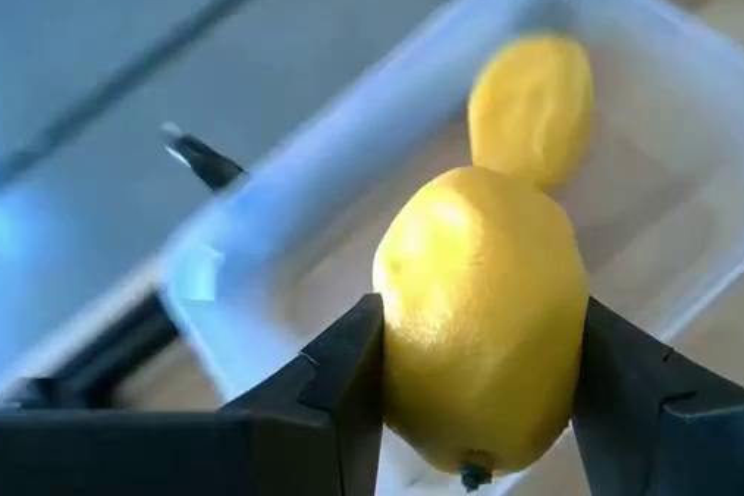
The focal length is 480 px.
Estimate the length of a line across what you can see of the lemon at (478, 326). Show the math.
Physical size ≈ 3.7 cm
Edges: (385, 335), (583, 317)
Size in the image = √((583 − 385)² + (335 − 317)²) = 199 px
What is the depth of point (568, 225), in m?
0.10
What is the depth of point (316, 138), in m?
0.18
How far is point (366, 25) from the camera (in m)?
1.37
